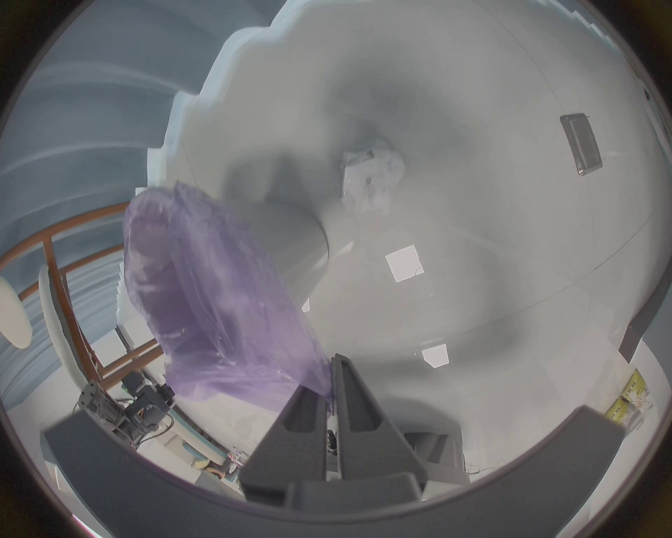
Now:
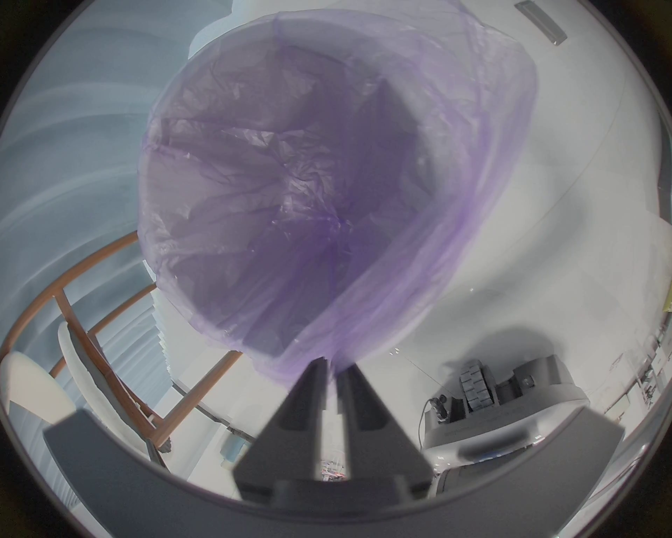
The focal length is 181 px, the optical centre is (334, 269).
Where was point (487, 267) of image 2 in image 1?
[398, 352]
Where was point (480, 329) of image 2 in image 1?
[382, 393]
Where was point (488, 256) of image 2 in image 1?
[401, 345]
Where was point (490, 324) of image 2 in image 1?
[392, 392]
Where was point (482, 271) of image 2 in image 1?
[393, 354]
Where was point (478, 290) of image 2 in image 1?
[385, 365]
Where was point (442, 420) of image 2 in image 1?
[330, 450]
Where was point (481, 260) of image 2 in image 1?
[393, 345]
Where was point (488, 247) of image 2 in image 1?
[403, 339]
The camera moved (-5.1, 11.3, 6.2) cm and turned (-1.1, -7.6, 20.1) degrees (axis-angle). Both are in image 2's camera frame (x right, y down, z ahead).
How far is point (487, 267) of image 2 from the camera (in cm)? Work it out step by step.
In image 1: (398, 352)
Lens distortion: too large to triangulate
Depth ≈ 28.2 cm
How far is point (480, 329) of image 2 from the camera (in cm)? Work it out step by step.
In image 1: (382, 393)
Lens distortion: too large to triangulate
Depth ≈ 34.3 cm
